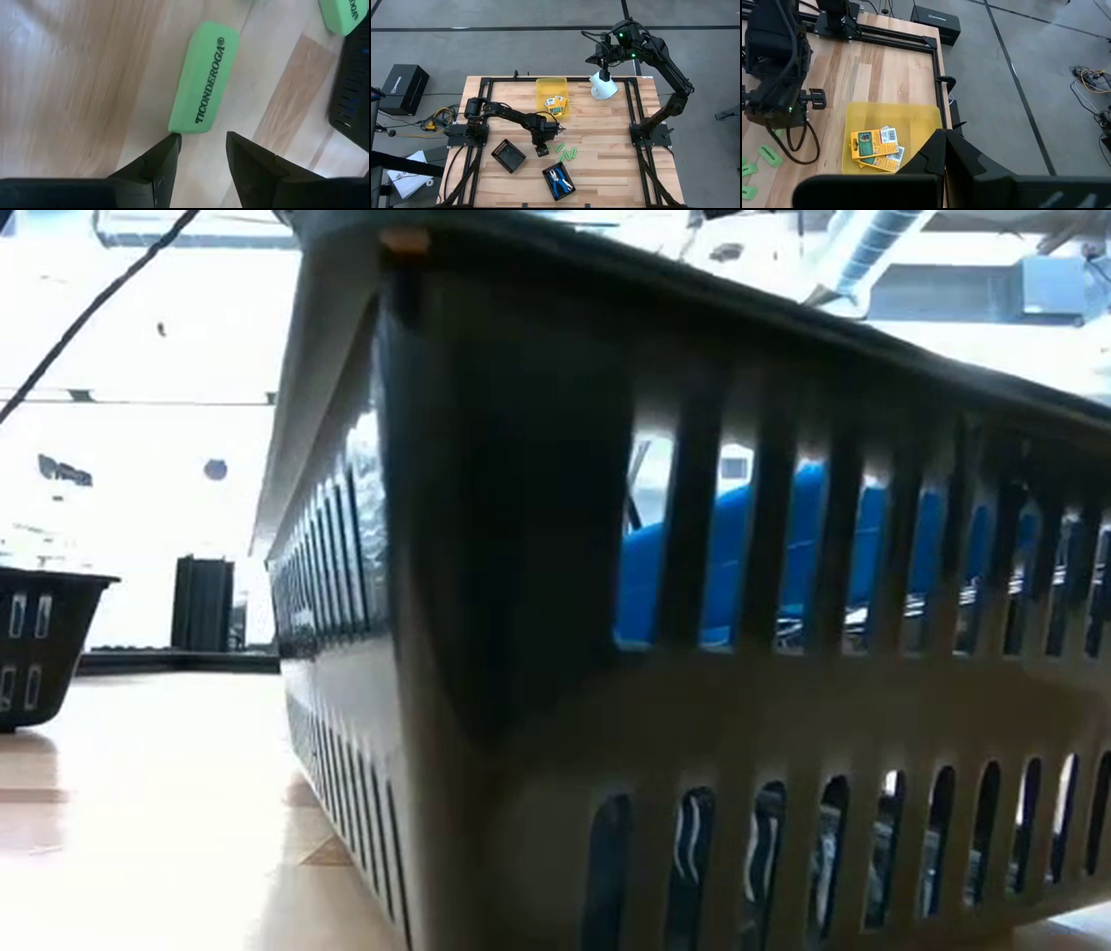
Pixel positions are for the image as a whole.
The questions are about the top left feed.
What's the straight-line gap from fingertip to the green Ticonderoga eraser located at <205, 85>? 3.3 cm
